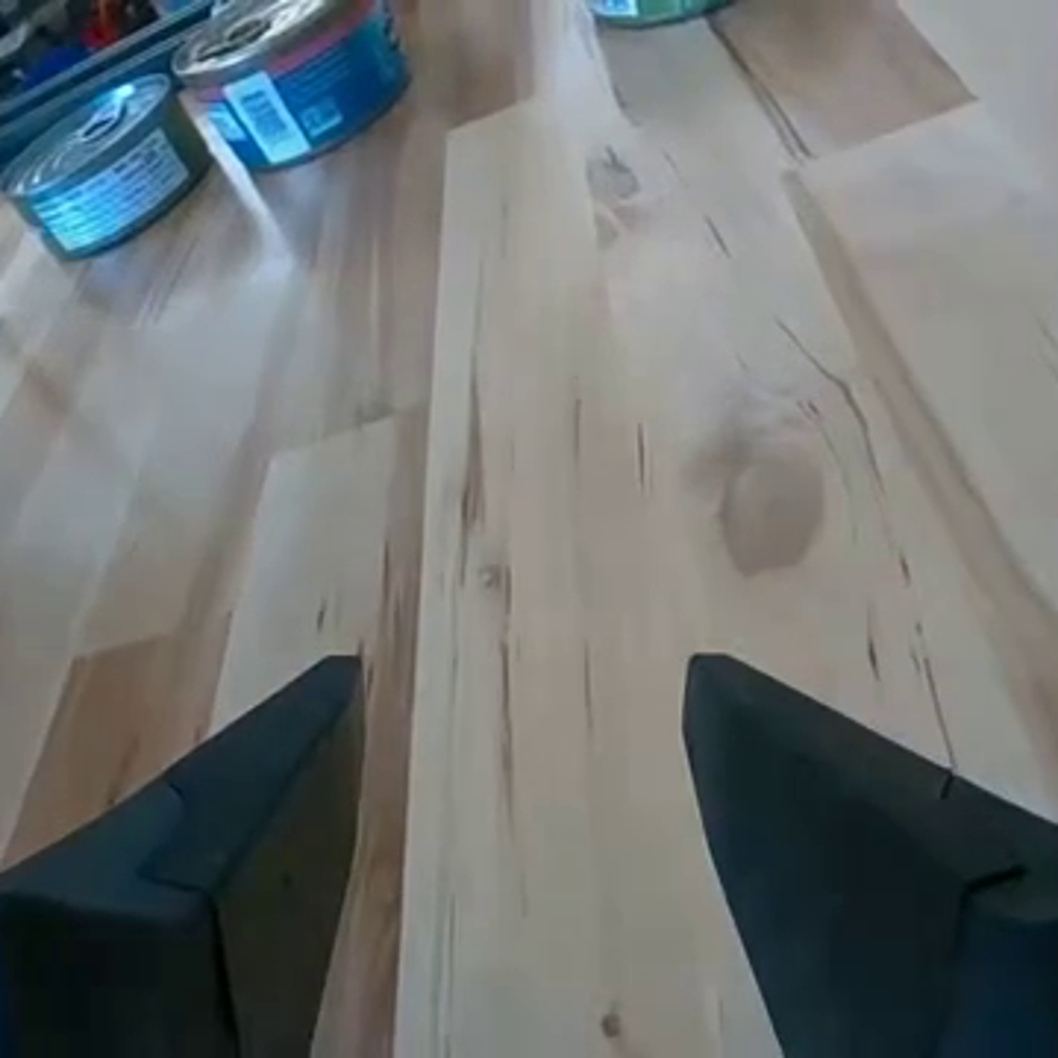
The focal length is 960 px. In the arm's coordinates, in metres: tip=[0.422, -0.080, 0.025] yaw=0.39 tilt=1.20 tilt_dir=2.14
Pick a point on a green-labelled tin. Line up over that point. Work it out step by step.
Green-labelled tin: pixel (113, 166)
Where the gripper would land: (630, 846)
Error right in the image ≈ -0.155 m
Error up in the image ≈ 0.302 m
Image right, in the arm's axes = (cos(yaw), sin(yaw)) = (cos(0.39), sin(0.39)) = (0.925, 0.380)
Image up, in the arm's axes = (-sin(yaw), cos(yaw)) = (-0.380, 0.925)
Move = error right × image right + error up × image up = -0.155 × (0.925, 0.380) + 0.302 × (-0.380, 0.925) = (-0.258, 0.220) m
Target = tip + move = (0.422, -0.080) + (-0.258, 0.220) = (0.164, 0.140) m
Length of the move = √((-0.258)² + 0.220²) = 0.339 m
Already lined up (within 0.02 m)? 0.339 ≥ 0.02, so no
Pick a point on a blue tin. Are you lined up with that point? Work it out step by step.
Blue tin: pixel (289, 69)
Where the gripper would land: (630, 846)
Error right in the image ≈ -0.070 m
Error up in the image ≈ 0.288 m
Image right, in the arm's axes = (cos(yaw), sin(yaw)) = (cos(0.39), sin(0.39)) = (0.925, 0.380)
Image up, in the arm's axes = (-sin(yaw), cos(yaw)) = (-0.380, 0.925)
Move = error right × image right + error up × image up = -0.070 × (0.925, 0.380) + 0.288 × (-0.380, 0.925) = (-0.174, 0.240) m
Target = tip + move = (0.422, -0.080) + (-0.174, 0.240) = (0.248, 0.160) m
Length of the move = √((-0.174)² + 0.240²) = 0.296 m
Lined up (within 0.02 m)? 0.296 ≥ 0.02, so no
